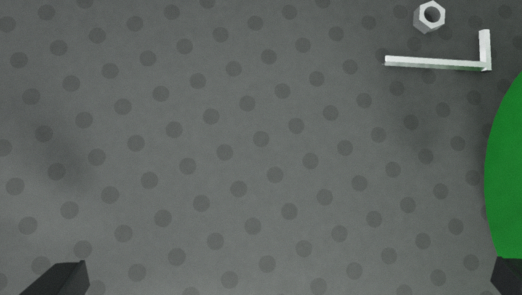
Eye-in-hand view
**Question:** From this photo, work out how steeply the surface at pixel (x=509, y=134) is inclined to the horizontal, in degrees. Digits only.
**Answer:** 85

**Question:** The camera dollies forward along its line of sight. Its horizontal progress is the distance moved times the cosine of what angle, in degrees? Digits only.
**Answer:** 81

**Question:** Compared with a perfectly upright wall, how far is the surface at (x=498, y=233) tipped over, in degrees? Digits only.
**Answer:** 5

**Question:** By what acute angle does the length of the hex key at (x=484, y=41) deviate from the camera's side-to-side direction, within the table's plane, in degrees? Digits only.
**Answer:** 2

